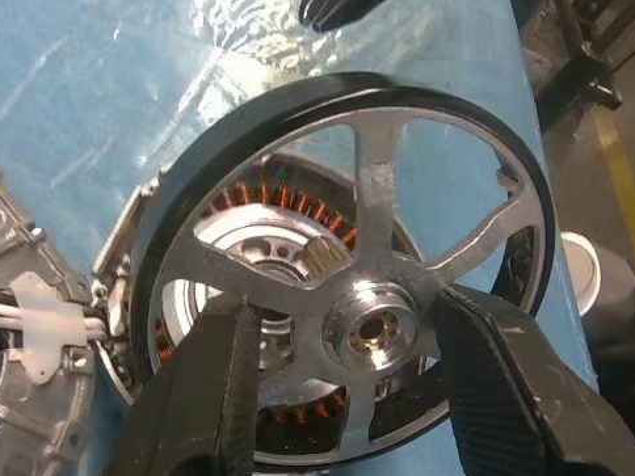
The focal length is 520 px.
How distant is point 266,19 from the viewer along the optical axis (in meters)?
0.258

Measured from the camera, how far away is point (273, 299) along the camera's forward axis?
0.097m

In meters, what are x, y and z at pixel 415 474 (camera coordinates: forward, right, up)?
(0.149, 0.029, -0.069)

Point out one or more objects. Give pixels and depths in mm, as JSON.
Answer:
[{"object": "spoked rotor", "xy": [392, 276], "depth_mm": 99}]

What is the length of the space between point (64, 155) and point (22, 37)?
6.4 centimetres

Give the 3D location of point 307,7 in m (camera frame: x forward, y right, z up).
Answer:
(0.160, -0.003, 0.071)

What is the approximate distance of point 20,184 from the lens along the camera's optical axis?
0.165m

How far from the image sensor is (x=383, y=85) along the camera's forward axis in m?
0.090

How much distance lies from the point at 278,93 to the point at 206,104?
0.129m

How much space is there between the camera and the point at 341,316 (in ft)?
0.322

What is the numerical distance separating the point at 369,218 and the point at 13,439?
3.15 inches

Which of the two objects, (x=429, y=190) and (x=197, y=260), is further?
(x=429, y=190)

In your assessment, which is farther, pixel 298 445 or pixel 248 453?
pixel 298 445

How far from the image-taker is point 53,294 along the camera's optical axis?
11.1 cm

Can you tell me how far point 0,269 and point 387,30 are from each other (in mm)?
241

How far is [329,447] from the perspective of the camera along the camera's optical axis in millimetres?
138

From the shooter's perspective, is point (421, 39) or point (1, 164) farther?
point (421, 39)

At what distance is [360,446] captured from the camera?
140 mm
